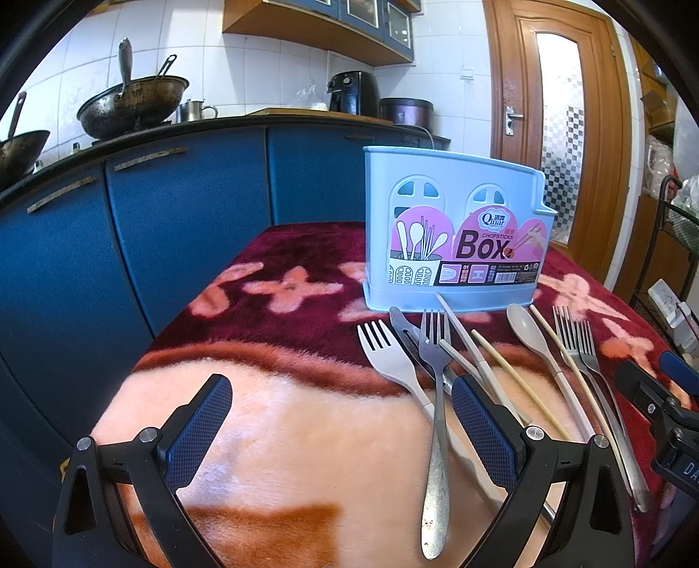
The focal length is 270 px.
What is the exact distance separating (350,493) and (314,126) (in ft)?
2.571

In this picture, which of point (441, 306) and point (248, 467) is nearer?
point (248, 467)

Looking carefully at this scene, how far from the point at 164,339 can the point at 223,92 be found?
110.9cm

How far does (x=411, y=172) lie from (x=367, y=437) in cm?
17.7

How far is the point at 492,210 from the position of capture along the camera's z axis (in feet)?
0.596

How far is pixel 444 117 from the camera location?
1268 millimetres

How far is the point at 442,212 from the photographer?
0.631ft

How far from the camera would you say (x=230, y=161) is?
50.0 centimetres

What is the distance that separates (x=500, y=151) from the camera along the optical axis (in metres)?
1.162

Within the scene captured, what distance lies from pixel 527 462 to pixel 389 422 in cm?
8.8

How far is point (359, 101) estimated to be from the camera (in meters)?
0.948

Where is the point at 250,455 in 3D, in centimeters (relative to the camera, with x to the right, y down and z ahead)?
(-4.7, 7.9, 11.4)

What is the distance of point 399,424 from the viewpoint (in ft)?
0.433

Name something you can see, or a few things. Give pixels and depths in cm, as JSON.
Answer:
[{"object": "metal fork", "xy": [434, 437], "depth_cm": 12.0}, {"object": "beige spoon", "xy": [530, 331], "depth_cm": 18.0}, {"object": "light blue utensil box", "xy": [454, 227], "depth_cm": 19.8}, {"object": "pale plastic fork", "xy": [393, 358], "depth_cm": 17.6}, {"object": "table knife", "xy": [403, 328], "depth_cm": 20.3}]

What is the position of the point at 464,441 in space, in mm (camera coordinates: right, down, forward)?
(63, 75, 118)

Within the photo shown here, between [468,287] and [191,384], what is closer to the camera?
[191,384]

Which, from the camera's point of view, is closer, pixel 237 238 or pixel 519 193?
pixel 519 193

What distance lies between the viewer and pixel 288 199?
0.673 m
